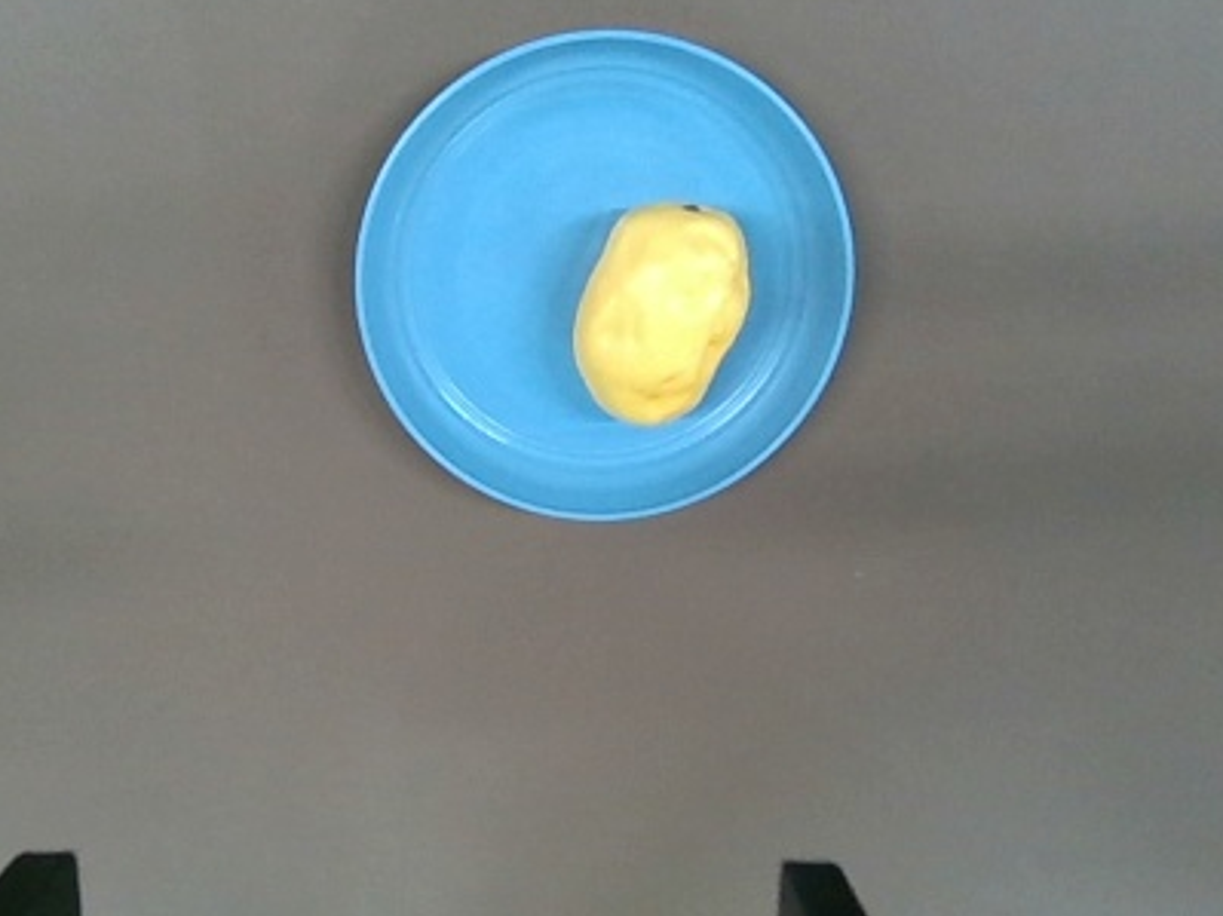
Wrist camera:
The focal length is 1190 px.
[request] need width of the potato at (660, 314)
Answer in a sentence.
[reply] The true width of the potato at (660, 314) is 6.1 centimeters.
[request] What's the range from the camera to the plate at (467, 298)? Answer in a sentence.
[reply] In camera coordinates, the plate at (467, 298) has a depth of 48.9 centimeters.
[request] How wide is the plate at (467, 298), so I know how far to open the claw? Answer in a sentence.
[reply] The width of the plate at (467, 298) is 19.9 centimeters.
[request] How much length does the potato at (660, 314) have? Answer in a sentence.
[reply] The span of the potato at (660, 314) along its longest direction is 8.6 centimeters.
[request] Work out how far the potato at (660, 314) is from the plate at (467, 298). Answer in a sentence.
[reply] The real-world distance between the potato at (660, 314) and the plate at (467, 298) is approximately 8.7 centimeters.
